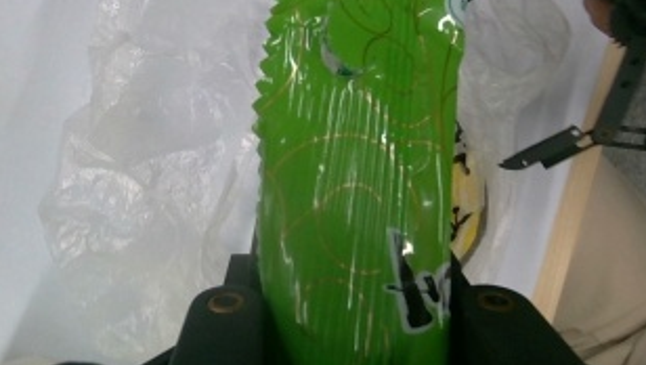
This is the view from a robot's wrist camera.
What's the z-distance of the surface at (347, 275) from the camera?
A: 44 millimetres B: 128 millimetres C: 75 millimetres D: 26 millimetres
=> C: 75 millimetres
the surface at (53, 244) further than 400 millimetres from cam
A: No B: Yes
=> A: No
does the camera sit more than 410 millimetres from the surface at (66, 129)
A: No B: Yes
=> A: No
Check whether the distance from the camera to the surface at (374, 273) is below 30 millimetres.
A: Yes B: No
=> B: No
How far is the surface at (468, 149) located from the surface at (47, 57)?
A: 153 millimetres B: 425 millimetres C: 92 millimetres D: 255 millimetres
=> D: 255 millimetres
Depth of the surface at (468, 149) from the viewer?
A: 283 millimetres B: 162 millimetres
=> A: 283 millimetres
